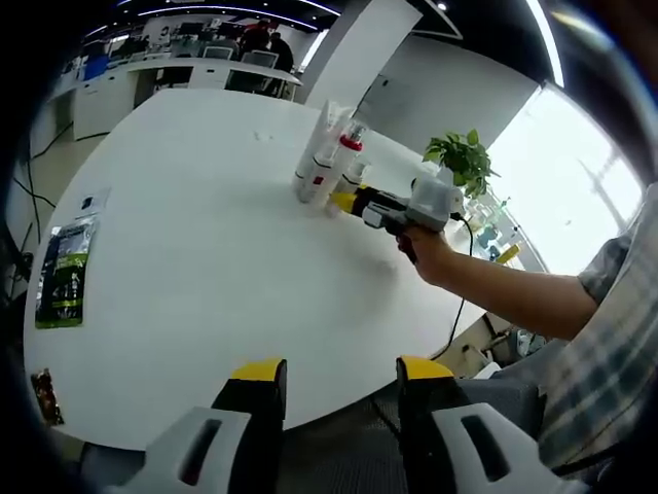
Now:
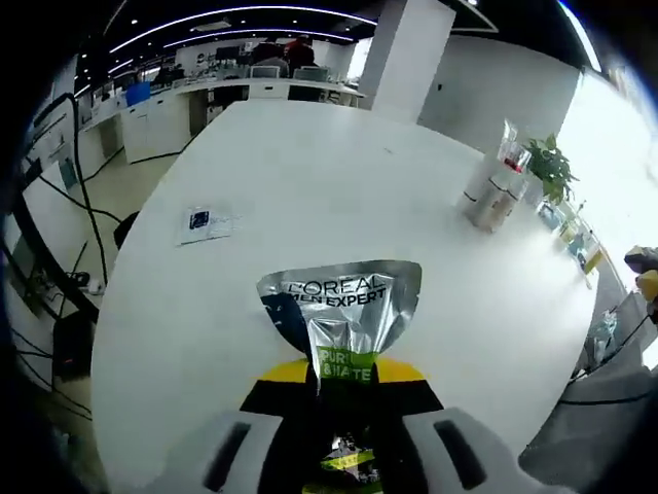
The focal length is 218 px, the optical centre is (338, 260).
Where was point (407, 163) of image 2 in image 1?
[268, 149]
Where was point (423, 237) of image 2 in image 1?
[223, 212]
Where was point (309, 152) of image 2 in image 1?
[178, 144]
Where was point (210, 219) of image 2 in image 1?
[91, 203]
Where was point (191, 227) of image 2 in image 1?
[81, 210]
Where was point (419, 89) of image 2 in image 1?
[362, 83]
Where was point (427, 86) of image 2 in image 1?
[370, 81]
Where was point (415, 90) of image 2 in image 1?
[357, 83]
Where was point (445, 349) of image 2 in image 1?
[192, 299]
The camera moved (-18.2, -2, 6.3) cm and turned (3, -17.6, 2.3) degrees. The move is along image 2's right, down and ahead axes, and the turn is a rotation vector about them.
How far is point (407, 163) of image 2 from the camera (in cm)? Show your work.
Same point in image 1: (268, 149)
Lens distortion: too large to triangulate
Estimated depth ~ 42.6 cm
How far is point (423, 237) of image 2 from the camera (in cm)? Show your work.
Same point in image 1: (223, 212)
Lens distortion: too large to triangulate
Estimated depth ~ 25.5 cm
